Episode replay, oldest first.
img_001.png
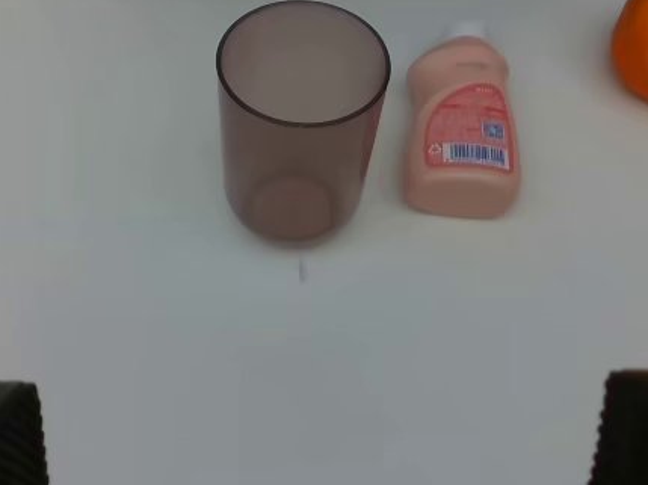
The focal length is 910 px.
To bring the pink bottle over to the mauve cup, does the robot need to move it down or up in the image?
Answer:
up
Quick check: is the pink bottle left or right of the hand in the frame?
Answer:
right
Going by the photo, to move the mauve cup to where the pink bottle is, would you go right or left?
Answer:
right
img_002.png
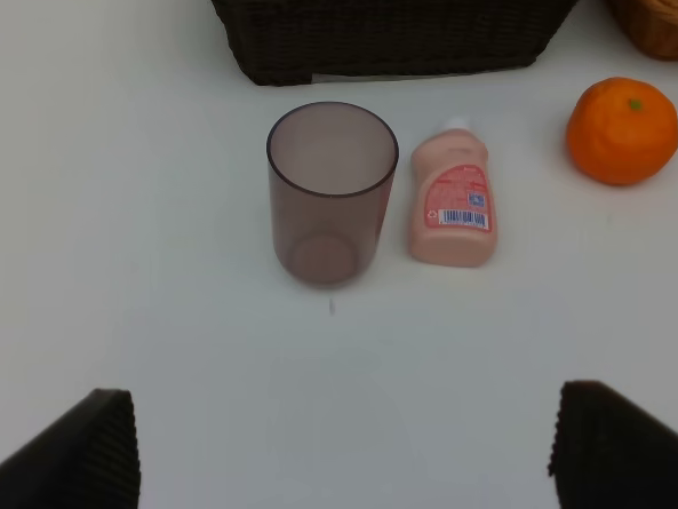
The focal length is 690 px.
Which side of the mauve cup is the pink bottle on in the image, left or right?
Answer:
right
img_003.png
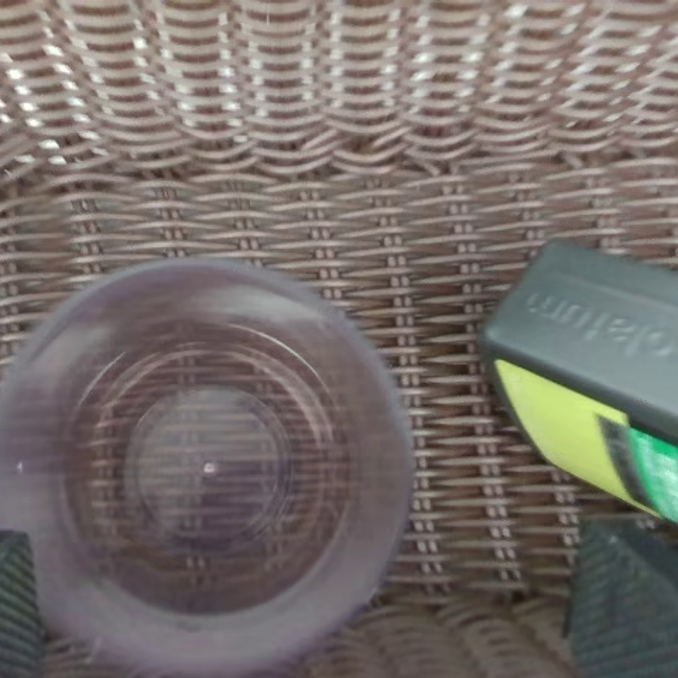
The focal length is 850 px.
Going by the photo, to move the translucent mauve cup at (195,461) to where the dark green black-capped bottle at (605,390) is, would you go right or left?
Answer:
right
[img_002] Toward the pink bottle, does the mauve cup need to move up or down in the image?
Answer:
down
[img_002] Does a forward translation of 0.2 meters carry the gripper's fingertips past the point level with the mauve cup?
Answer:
no
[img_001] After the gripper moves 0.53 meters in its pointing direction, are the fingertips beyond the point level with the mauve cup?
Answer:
yes
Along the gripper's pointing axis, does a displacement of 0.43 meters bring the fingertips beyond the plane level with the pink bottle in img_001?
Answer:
yes
